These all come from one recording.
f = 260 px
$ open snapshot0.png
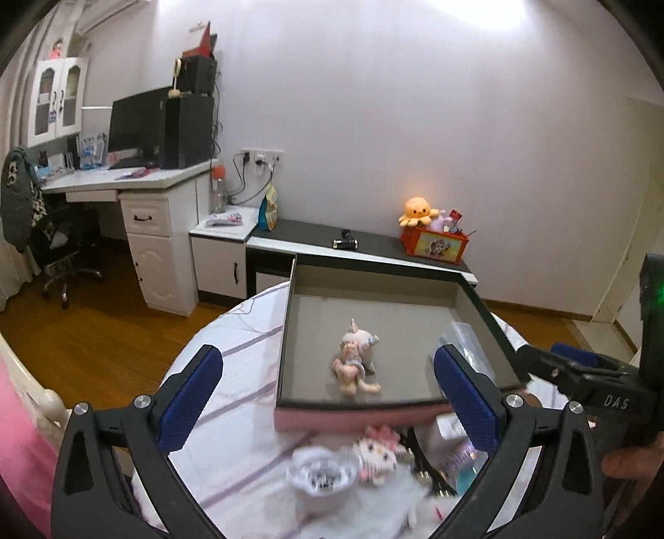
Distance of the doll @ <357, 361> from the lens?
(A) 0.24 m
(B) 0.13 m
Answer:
A
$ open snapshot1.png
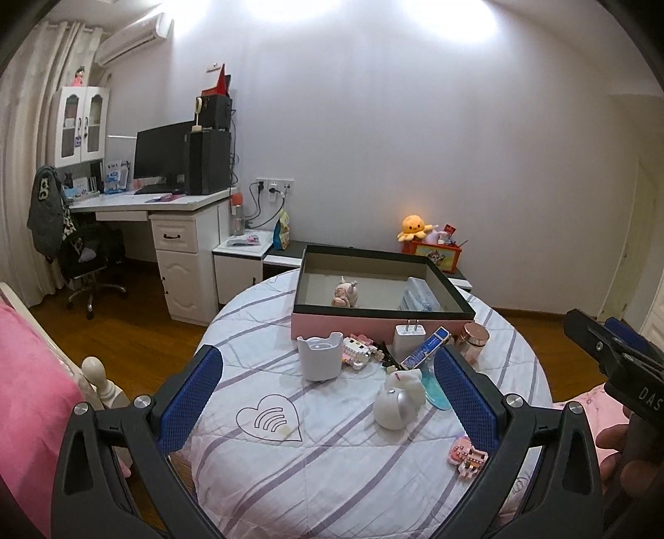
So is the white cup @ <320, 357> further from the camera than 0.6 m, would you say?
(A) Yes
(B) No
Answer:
B
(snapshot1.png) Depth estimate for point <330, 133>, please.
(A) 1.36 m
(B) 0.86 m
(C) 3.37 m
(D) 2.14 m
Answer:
A
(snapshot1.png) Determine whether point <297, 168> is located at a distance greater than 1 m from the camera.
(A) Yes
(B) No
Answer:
A
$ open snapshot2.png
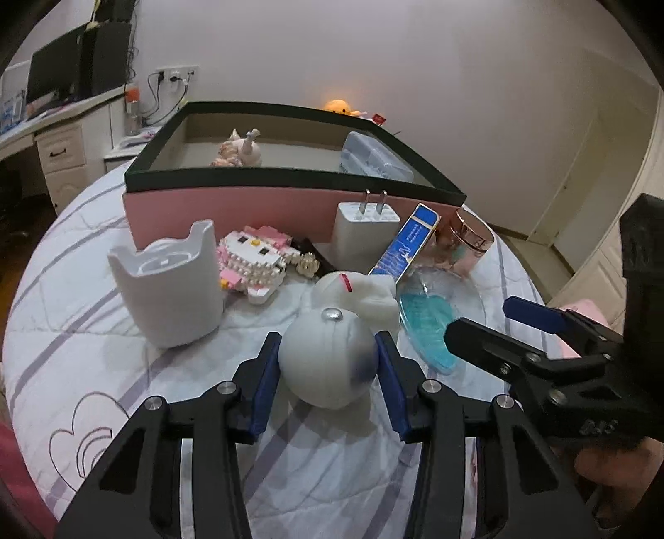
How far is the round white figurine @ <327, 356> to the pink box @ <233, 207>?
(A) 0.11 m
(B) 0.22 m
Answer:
A
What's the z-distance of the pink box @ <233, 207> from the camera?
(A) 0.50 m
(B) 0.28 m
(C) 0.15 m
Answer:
C
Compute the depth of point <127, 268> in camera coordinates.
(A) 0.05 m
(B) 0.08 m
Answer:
B
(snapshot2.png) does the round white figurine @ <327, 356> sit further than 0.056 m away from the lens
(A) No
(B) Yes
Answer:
B
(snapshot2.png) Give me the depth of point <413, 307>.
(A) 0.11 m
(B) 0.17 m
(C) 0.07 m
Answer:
B
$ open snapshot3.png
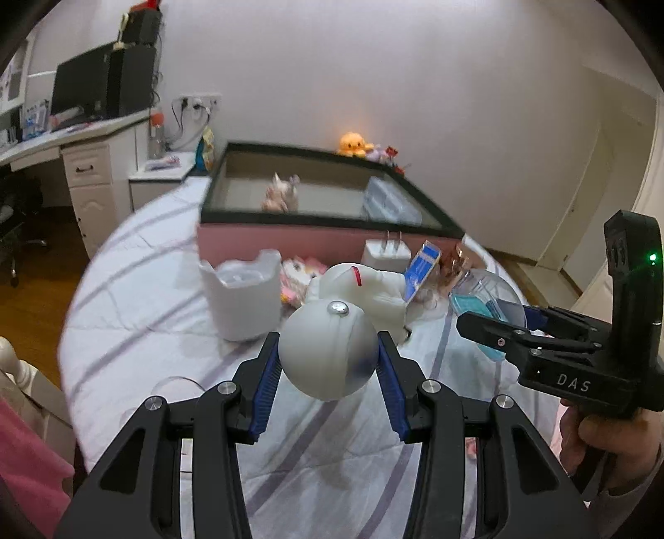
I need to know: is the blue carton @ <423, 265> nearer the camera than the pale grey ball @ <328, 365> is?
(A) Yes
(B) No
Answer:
B
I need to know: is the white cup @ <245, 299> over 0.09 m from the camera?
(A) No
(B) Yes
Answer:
B
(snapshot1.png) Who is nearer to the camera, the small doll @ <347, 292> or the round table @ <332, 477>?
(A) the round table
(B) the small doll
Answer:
A
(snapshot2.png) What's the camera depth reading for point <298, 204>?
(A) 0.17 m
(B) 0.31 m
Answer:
A
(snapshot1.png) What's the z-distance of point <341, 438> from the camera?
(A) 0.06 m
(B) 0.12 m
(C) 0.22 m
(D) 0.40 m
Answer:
C
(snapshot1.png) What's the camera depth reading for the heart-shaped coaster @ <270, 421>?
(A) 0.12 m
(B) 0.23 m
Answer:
B
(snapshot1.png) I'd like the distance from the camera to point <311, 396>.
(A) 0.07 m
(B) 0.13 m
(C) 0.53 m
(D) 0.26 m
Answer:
D
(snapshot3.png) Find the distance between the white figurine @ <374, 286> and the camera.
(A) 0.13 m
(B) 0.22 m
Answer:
A
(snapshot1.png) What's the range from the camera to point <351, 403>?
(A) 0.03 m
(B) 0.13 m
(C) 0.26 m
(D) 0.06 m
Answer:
C
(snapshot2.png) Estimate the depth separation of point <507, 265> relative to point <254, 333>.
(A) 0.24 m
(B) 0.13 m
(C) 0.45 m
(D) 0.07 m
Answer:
B
